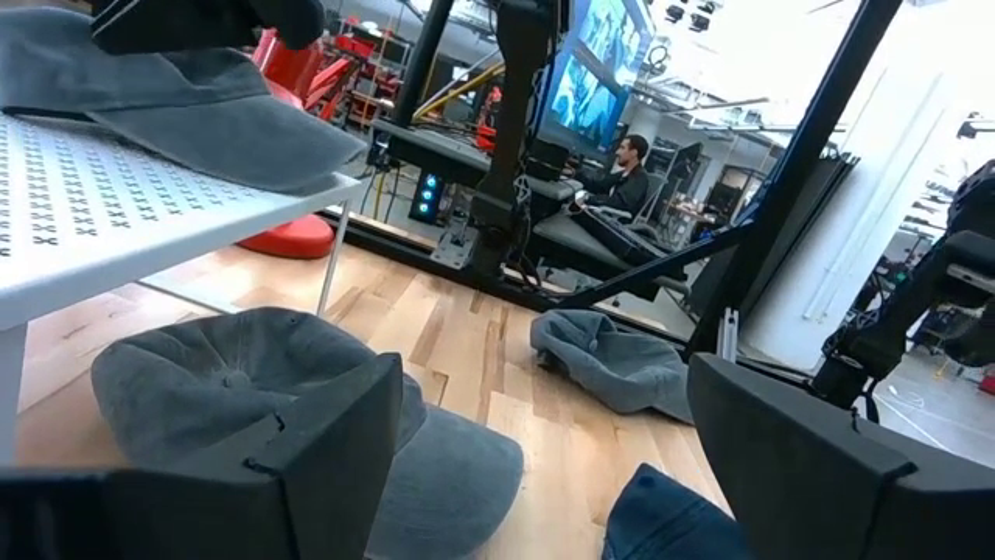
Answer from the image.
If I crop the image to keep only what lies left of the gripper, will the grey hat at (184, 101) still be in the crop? yes
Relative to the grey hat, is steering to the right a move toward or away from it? away from
